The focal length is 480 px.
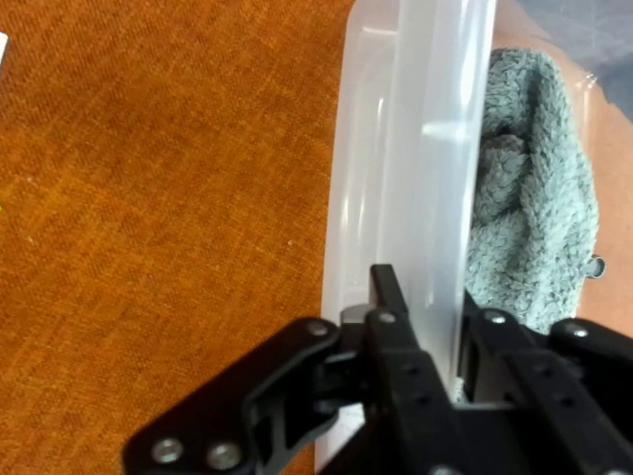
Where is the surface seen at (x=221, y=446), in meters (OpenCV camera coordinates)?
(-0.017, 0.037, 0.086)

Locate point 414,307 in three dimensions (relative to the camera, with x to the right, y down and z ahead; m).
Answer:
(0.031, 0.022, 0.151)

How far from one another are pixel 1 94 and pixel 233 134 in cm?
9.9

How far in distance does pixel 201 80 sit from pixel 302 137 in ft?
0.193

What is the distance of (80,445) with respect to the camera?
22.9cm

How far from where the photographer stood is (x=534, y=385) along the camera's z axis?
3.65 inches

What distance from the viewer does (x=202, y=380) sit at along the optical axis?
25.0 centimetres

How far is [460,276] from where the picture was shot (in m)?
0.144

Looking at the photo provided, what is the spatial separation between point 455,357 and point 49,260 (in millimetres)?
179

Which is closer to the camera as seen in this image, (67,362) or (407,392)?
(407,392)

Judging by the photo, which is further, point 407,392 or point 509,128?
point 509,128

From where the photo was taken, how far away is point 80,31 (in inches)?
8.50

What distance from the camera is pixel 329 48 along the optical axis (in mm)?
265

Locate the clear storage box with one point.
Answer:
[362, 198]

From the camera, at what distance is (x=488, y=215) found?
0.763ft

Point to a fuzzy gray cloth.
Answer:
(539, 185)

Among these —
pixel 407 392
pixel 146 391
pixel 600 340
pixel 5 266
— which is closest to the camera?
pixel 407 392

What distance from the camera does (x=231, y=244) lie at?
0.823 ft

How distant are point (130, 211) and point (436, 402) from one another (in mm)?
184
